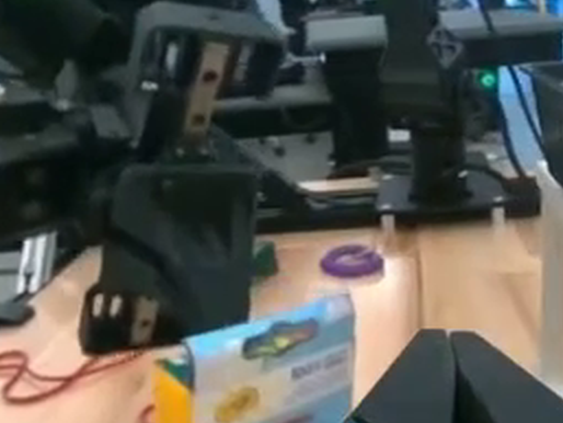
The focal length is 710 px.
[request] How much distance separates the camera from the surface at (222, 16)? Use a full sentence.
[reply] The surface at (222, 16) sits 11.0 inches from the camera.
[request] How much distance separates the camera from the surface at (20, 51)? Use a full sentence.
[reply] The surface at (20, 51) sits 13.2 inches from the camera.
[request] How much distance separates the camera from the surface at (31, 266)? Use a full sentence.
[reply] The surface at (31, 266) sits 26.7 inches from the camera.
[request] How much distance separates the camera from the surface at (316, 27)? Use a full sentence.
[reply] The surface at (316, 27) sits 50.3 inches from the camera.
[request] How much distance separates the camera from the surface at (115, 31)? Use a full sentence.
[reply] The surface at (115, 31) sits 14.1 inches from the camera.
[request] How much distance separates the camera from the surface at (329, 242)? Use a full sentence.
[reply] The surface at (329, 242) sits 26.7 inches from the camera.
